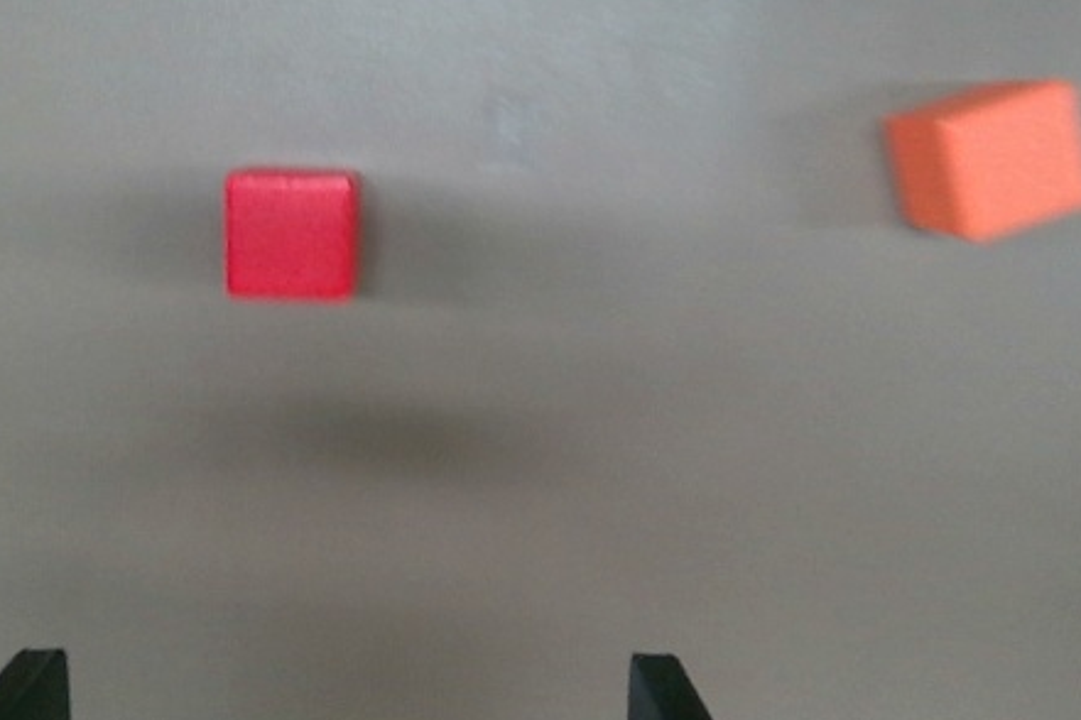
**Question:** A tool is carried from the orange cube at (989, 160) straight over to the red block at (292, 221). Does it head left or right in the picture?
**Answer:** left

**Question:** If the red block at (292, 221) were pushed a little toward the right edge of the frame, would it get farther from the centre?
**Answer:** no

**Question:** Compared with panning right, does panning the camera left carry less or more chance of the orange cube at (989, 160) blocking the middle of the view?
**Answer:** less

